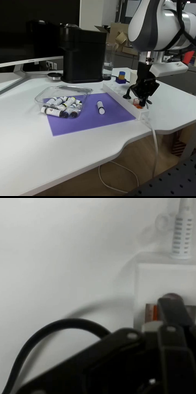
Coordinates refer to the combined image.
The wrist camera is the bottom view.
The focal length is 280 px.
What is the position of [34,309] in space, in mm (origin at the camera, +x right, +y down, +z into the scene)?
(-52, 10, 235)

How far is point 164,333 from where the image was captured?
12.3 cm

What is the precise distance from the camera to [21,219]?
21.3 cm

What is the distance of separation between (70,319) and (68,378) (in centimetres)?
13.3

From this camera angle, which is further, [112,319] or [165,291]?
[112,319]

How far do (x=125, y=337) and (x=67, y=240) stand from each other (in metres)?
0.117

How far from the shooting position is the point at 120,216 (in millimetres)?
201

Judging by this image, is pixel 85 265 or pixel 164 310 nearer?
pixel 164 310

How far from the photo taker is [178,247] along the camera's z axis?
0.179m

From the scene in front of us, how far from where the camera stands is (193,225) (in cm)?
19.4

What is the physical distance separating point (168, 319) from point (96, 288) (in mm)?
94

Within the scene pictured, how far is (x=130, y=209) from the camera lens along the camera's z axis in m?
0.198

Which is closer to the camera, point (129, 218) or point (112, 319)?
point (129, 218)

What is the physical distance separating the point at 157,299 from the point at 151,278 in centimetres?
1.4

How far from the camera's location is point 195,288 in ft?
0.562

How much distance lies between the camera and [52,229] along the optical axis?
21.2 centimetres

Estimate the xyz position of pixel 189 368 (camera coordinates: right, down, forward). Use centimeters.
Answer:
(3.0, 2.4, 9.2)

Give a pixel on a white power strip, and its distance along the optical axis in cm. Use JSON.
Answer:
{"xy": [175, 281], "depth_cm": 17.2}
